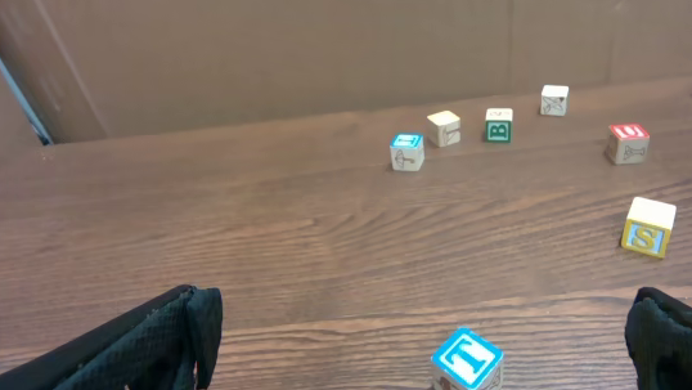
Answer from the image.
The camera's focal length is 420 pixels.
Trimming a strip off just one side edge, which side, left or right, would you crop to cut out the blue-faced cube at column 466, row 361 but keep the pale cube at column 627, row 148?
Left
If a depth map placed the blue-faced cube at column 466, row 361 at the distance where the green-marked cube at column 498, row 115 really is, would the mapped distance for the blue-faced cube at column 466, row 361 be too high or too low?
Too high
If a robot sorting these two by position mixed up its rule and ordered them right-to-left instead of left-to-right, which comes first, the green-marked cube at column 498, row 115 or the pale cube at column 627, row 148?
The pale cube
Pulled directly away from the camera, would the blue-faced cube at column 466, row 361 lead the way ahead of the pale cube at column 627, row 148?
No
